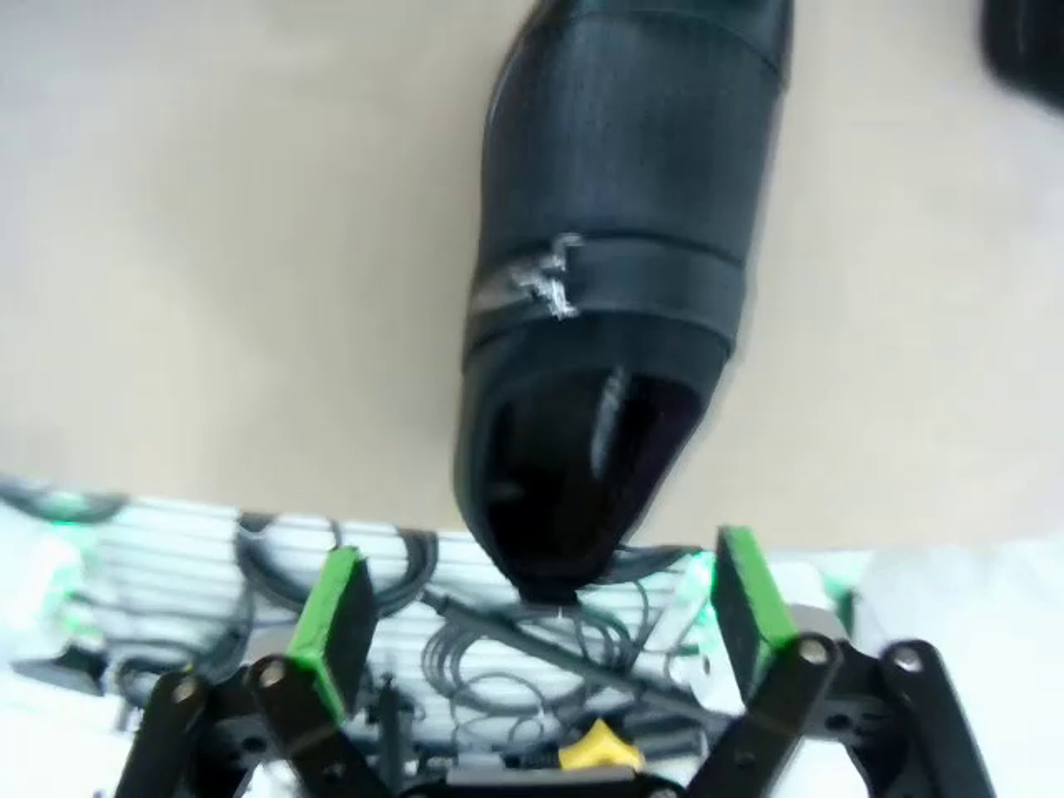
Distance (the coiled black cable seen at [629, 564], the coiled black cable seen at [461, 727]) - 34.6 cm
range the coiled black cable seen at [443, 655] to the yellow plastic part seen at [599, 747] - 24.5 cm
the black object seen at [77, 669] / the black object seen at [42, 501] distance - 23.6 cm
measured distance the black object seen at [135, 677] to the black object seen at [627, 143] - 80.1 cm
